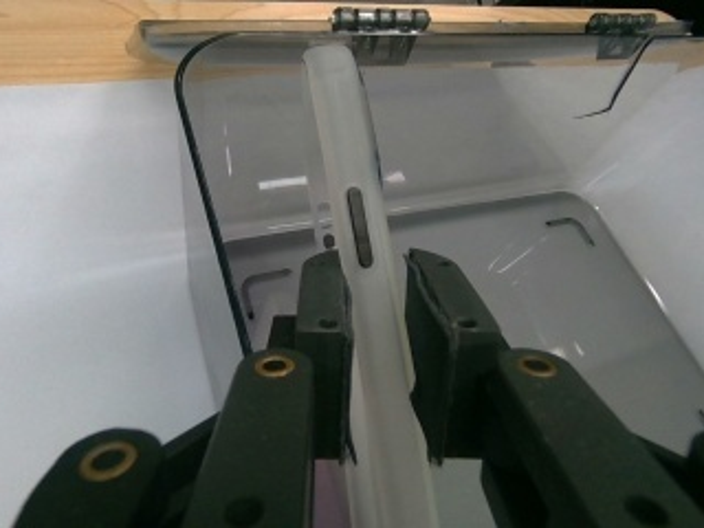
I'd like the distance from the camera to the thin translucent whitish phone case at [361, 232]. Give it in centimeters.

10.0 cm

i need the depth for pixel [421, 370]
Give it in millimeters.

88 mm

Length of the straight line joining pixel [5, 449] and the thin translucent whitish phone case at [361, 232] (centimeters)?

13.5 cm

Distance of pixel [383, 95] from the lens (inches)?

6.5 in

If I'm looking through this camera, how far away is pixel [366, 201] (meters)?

0.102 m

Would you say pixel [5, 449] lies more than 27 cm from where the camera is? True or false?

false

